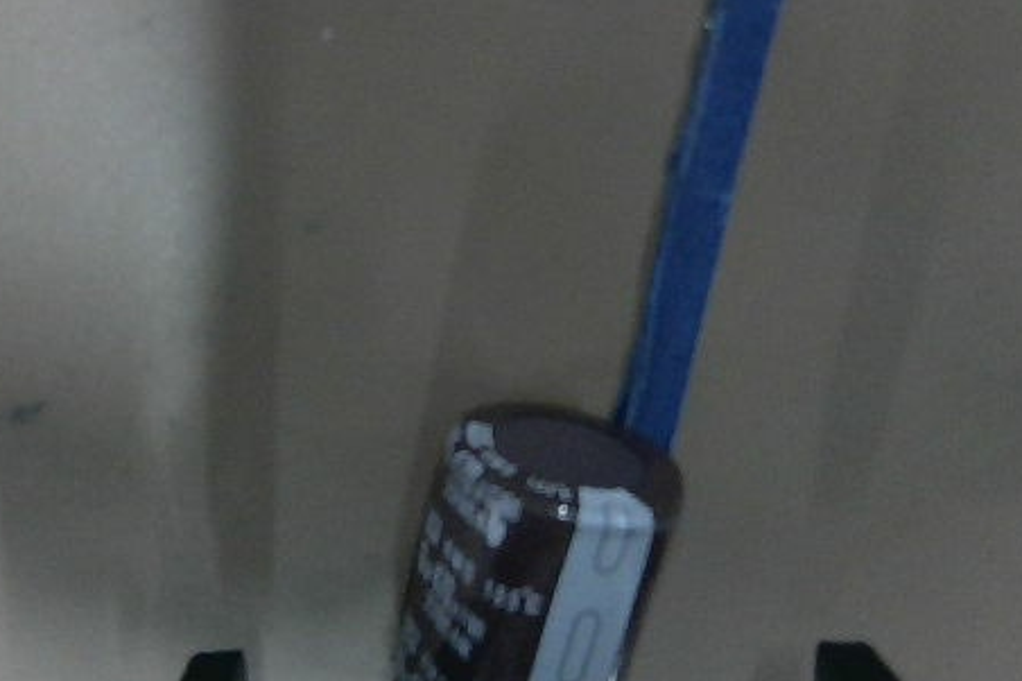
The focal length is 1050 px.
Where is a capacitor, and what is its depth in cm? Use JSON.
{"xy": [550, 512], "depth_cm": 11.8}
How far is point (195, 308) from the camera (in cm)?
13.5
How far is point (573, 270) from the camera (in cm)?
13.7
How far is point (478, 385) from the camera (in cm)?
14.1
